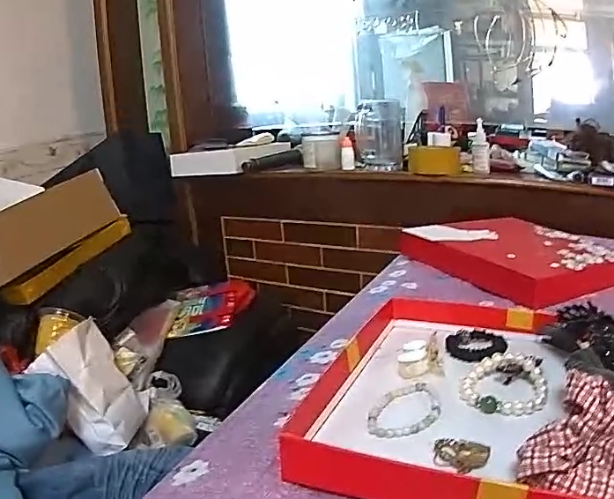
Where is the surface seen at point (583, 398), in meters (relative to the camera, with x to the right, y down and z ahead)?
(0.158, 0.076, 0.270)

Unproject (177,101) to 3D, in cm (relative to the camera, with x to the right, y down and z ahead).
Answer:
(-33.0, -40.0, 137.0)

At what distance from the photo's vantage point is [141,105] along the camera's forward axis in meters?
1.529

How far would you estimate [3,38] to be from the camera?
1.397 metres

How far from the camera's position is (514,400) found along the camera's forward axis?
1.176ft

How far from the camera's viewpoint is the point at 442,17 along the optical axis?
46.18 inches

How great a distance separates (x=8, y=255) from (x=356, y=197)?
70.3 cm

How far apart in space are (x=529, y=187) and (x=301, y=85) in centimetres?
67.5

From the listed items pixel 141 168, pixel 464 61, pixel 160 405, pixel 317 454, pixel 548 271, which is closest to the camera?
pixel 317 454

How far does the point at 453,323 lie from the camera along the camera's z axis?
19.52 inches

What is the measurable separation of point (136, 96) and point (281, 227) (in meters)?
0.652

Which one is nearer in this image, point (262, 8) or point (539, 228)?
point (539, 228)

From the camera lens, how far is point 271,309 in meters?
1.216

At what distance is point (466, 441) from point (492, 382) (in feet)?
0.277

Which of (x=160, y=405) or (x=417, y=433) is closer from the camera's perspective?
(x=417, y=433)

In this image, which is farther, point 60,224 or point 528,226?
point 60,224

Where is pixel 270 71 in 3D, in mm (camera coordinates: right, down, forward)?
(-96, -498, 1451)

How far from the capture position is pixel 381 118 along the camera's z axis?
3.614 feet

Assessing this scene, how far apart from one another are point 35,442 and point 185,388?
369 millimetres

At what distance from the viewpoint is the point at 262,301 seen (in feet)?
3.990

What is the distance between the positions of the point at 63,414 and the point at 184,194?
0.781m

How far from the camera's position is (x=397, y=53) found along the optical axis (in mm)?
1257

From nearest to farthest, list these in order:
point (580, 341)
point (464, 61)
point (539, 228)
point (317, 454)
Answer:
1. point (317, 454)
2. point (580, 341)
3. point (539, 228)
4. point (464, 61)
